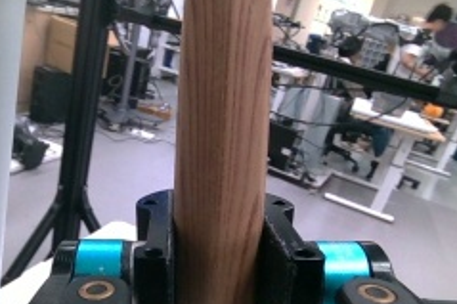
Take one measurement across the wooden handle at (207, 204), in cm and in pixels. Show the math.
Physical size ≈ 1.9 cm
Opposite edges: (174, 203), (263, 207)
Size in the image = √((263 − 174)² + (207 − 203)²) = 89 px
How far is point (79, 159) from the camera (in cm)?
146.0
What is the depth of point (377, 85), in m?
1.001
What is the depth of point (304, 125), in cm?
315.4
